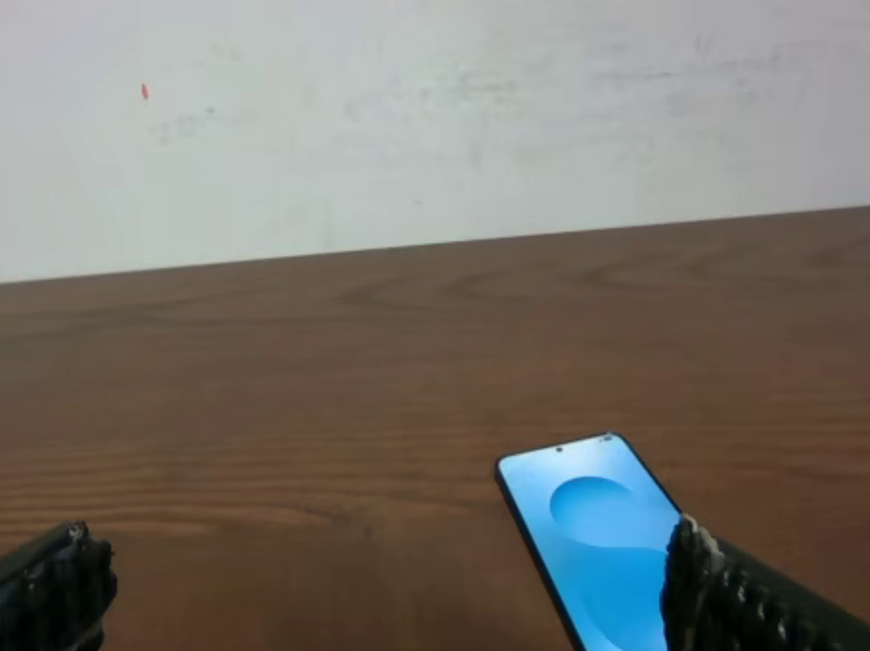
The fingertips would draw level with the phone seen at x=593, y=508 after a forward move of 0.17 m.
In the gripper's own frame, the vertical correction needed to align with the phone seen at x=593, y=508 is 0.13 m down.
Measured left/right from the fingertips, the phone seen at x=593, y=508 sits 0.10 m to the right.
